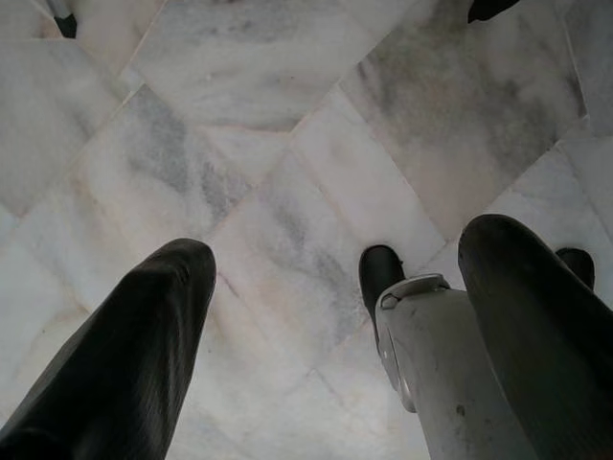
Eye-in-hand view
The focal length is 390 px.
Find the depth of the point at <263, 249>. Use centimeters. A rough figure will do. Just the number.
65

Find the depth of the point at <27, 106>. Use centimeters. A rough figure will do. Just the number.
68

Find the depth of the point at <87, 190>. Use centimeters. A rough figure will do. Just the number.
67

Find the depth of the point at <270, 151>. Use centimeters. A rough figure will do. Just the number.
64

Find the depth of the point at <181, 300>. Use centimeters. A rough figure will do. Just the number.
8

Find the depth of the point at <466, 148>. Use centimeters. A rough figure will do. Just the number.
61

